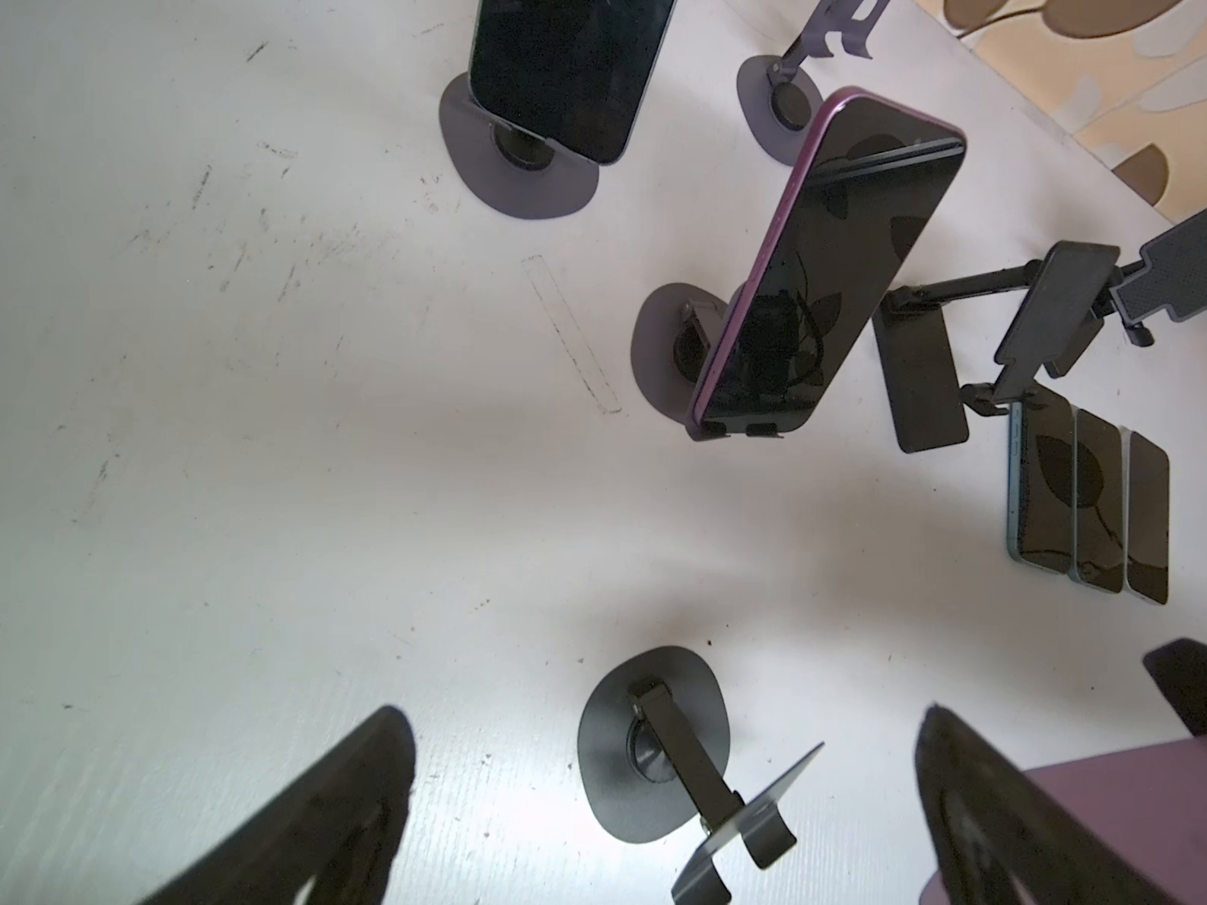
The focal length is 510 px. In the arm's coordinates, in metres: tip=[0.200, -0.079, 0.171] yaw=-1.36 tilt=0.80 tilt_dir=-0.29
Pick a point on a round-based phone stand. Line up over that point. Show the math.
Round-based phone stand: at (782, 104)
Going straight down, the gripper lands at: (505, 636)
Error right in the image ~ 0.169 m
Error up in the image ~ 0.333 m
Image right, in the arm's axes = (cos(yaw), sin(yaw)) = (cos(-1.36), sin(-1.36)) = (0.209, -0.978)
Image up, in the arm's axes = (-sin(yaw), cos(yaw)) = (0.978, 0.209)
Move = error right * image right + error up * image up = 0.169 * (0.209, -0.978) + 0.333 * (0.978, 0.209) = (0.361, -0.096) m
Goal = tip + move = (0.200, -0.079) + (0.361, -0.096) = (0.561, -0.175) m
Distance to move = sqrt(0.361**2 + (-0.096)**2) = 0.374 m
Lined up before moving (within 0.02 m)? 0.374 >= 0.02, so no
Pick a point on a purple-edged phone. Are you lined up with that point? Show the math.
Purple-edged phone: at (878, 161)
Going straight down, the gripper lands at: (505, 636)
Error right in the image ~ 0.098 m
Error up in the image ~ 0.166 m
Image right, in the arm's axes = (cos(yaw), sin(yaw)) = (cos(-1.36), sin(-1.36)) = (0.209, -0.978)
Image up, in the arm's axes = (-sin(yaw), cos(yaw)) = (0.978, 0.209)
Move = error right * image right + error up * image up = 0.098 * (0.209, -0.978) + 0.166 * (0.978, 0.209) = (0.183, -0.061) m
Goal = tip + move = (0.200, -0.079) + (0.183, -0.061) = (0.383, -0.140) m
Distance to move = sqrt(0.183**2 + (-0.061)**2) = 0.193 m
Lined up (within 0.02 m)? 0.193 >= 0.02, so no
